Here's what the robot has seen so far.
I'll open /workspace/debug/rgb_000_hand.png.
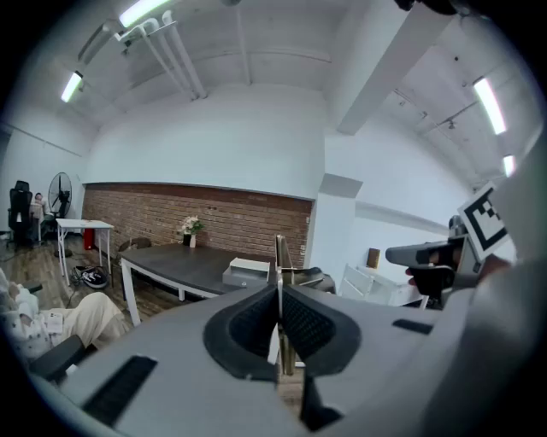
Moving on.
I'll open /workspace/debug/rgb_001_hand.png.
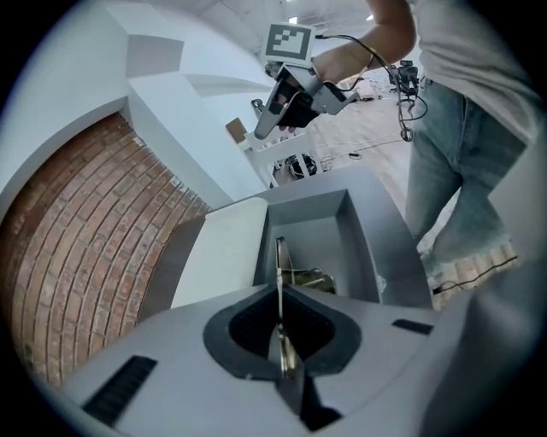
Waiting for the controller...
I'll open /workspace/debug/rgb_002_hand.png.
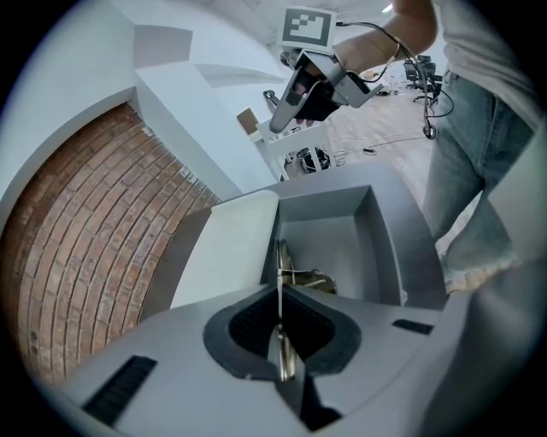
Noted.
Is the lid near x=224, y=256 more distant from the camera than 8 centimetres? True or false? true
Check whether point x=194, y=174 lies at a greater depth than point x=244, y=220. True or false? true
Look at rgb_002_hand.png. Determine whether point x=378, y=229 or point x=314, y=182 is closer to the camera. point x=378, y=229
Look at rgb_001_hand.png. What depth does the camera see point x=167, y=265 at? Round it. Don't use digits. thirty-nine centimetres
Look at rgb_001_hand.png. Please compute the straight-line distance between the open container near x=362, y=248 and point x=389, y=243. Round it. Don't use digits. six centimetres
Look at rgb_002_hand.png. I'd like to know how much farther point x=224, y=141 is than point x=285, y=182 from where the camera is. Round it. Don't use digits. thirty-three centimetres
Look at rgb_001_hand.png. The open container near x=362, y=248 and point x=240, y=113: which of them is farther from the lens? point x=240, y=113
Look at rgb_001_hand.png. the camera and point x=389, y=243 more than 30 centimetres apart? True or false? false
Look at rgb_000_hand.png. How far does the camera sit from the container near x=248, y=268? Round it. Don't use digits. seventy-four centimetres
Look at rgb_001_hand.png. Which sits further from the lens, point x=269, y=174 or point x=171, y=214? point x=269, y=174
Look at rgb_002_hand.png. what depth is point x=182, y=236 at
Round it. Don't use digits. forty-six centimetres
